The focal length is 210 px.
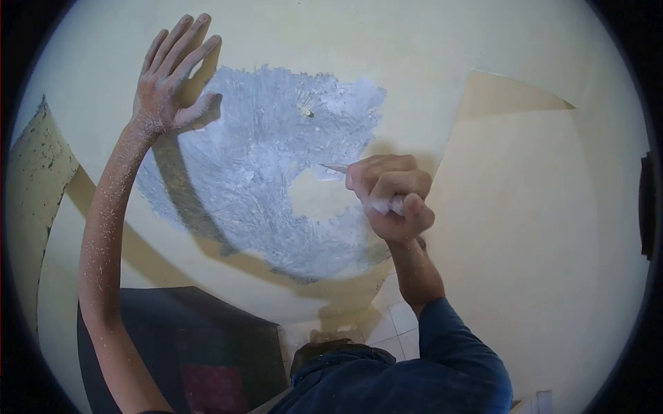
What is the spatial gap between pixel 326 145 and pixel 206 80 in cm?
21.1

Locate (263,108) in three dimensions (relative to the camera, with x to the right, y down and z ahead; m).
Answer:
(-0.093, -0.133, 0.257)

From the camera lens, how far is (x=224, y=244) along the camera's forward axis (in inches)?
19.46

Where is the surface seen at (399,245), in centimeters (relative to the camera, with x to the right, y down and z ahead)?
(9.1, 5.3, 27.2)

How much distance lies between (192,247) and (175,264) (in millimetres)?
157

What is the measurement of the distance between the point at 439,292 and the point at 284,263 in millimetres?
465

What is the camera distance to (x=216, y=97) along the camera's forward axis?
0.223 meters

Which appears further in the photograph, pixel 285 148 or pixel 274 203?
pixel 274 203

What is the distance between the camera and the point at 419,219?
0.164 metres

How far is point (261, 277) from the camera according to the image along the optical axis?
28.35 inches

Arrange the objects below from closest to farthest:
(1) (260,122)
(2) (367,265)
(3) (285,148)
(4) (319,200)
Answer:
(1) (260,122) < (3) (285,148) < (4) (319,200) < (2) (367,265)

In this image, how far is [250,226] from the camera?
0.461m

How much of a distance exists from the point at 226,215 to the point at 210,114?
23.4 centimetres

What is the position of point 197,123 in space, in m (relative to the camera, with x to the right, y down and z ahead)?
(-0.192, -0.119, 0.242)

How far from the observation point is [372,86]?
0.263 m

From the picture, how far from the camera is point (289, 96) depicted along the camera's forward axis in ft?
0.830

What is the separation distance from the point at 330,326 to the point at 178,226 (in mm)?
1708

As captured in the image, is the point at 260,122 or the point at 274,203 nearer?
the point at 260,122

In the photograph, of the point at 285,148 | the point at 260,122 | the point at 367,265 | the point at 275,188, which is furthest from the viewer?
the point at 367,265

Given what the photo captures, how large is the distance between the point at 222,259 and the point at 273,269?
0.177 metres

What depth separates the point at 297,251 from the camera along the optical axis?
59.2cm

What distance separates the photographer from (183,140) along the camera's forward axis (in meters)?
0.255
